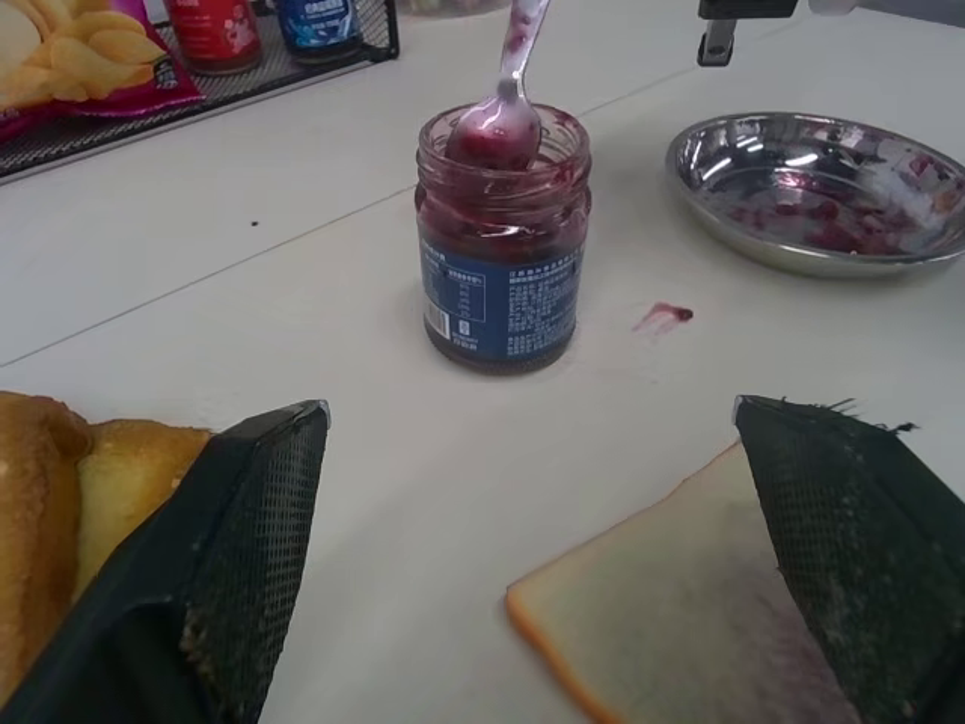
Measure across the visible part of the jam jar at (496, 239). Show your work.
Physical size ≈ 5.2 cm
Endpoints: (419, 239), (584, 239)
Apparent size = 584 - 419 = 165 px
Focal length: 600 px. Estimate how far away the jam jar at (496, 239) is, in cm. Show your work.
Depth = focal length × physical size / apparent size = 600 × 5.2 / 165 = 18.9 cm
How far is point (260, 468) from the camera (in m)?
0.07
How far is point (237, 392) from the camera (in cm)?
21.1
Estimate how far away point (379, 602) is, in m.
0.16
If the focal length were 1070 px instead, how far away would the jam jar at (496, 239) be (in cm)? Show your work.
Depth = focal length × physical size / apparent size = 1070 × 5.2 / 165 = 33.7 cm
